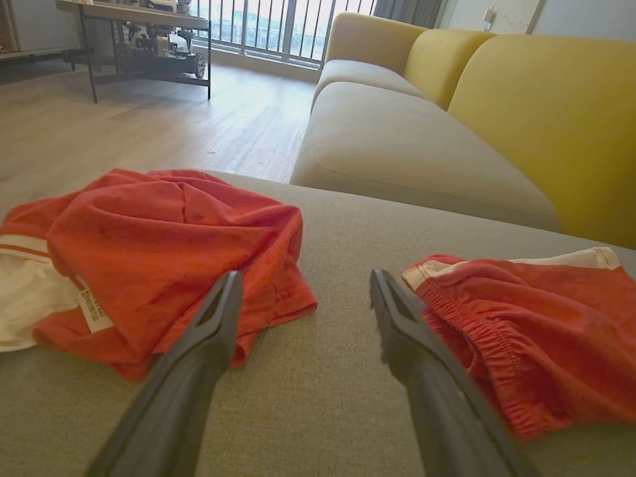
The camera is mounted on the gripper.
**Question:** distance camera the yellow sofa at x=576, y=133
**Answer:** 75.7cm

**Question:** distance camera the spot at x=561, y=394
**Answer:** 18.5cm

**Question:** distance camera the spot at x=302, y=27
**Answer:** 355.3cm

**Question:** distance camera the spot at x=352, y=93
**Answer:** 126.1cm

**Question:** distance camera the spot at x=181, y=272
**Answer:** 19.8cm

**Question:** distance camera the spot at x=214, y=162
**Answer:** 139.5cm

